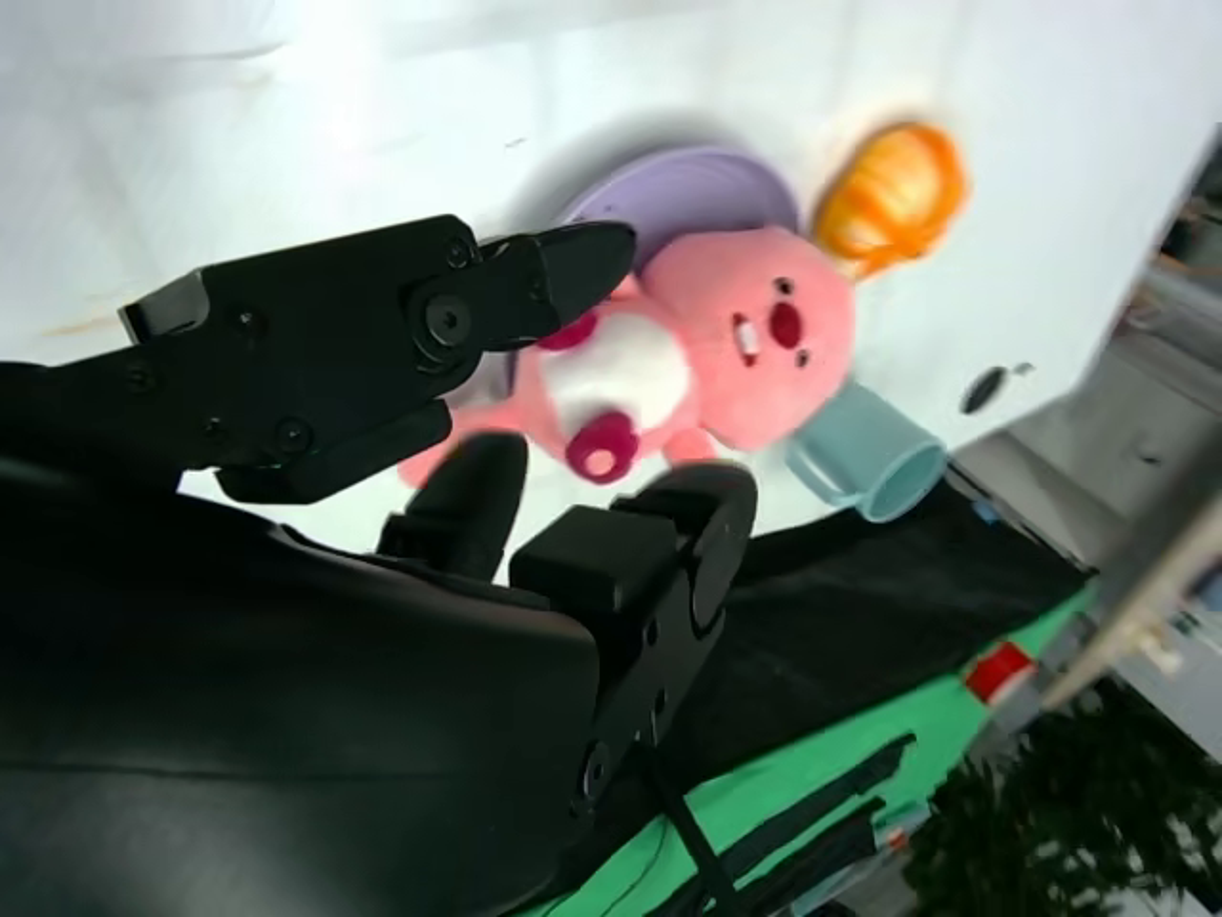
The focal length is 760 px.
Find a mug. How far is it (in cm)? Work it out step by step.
Pixel: (860, 453)
Endpoints: (827, 502), (902, 412)
Size in the image = sqrt((902 - 827)^2 + (502 - 412)^2) = 117 px
True size: about 8.5 cm
Depth = focal length * true size / size in the image = 760 * 8.5 / 117 = 55.2 cm
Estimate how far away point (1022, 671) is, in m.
0.99
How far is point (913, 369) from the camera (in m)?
0.63
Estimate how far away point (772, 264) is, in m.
0.37
